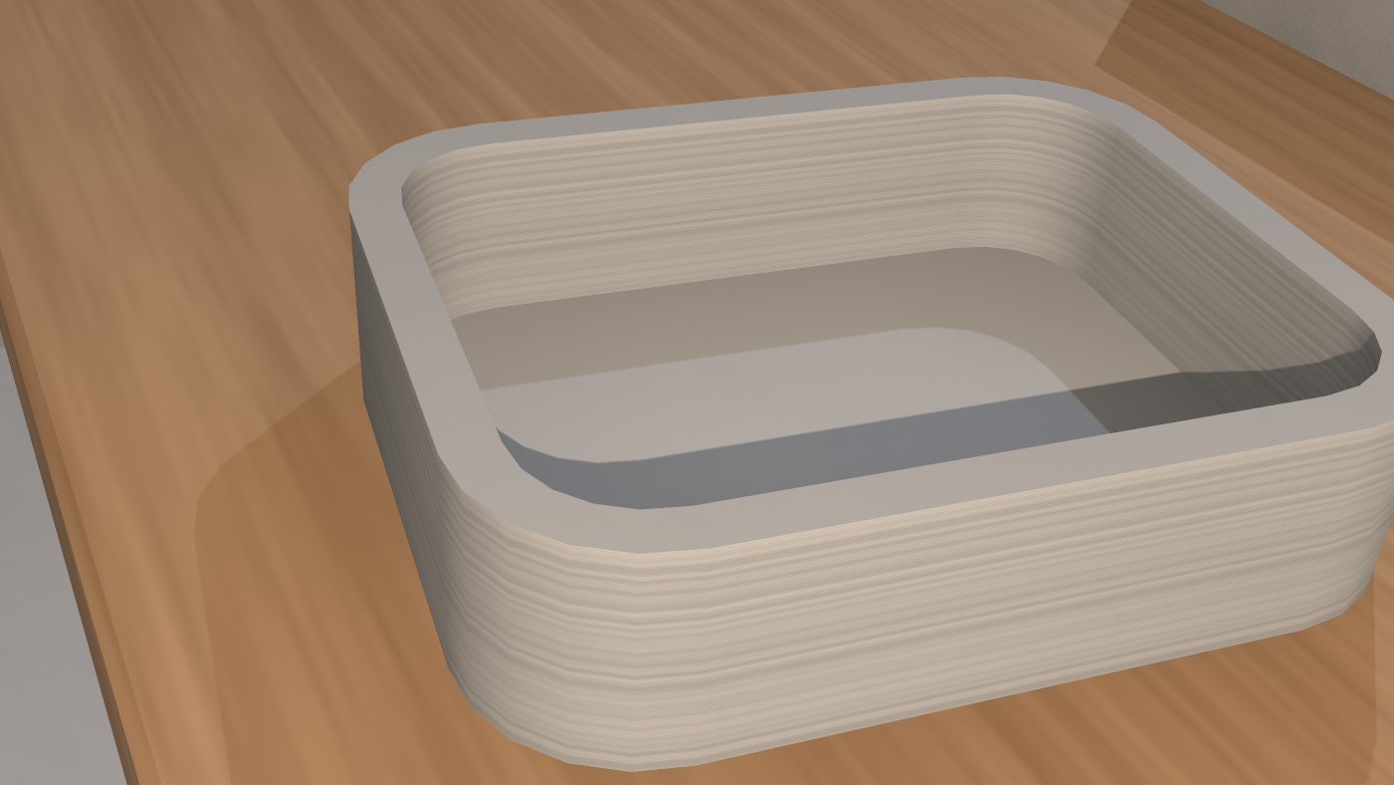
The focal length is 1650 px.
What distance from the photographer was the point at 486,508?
0.17m

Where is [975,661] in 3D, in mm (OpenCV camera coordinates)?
(32, 31, 189)

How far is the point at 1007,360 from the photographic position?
25.1 cm

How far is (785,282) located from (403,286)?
0.08 metres

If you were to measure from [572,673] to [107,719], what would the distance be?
111.5 cm

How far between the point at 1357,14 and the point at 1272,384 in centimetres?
16.2

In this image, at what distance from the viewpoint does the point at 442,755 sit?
7.18 inches

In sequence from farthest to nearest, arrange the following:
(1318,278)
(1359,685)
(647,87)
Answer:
(647,87), (1318,278), (1359,685)

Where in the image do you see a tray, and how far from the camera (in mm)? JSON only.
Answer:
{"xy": [846, 358], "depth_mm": 250}

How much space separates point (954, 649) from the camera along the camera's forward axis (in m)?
0.19

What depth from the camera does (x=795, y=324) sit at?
0.26 metres

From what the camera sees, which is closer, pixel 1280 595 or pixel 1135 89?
pixel 1280 595

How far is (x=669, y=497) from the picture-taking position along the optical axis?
8.60 inches

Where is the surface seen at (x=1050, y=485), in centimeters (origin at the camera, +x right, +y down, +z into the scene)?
(3.8, 1.0, 17.8)

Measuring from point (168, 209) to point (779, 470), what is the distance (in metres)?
0.13

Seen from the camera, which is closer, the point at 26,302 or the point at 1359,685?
the point at 1359,685

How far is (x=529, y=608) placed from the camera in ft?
0.57

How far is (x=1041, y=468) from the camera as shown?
180 millimetres
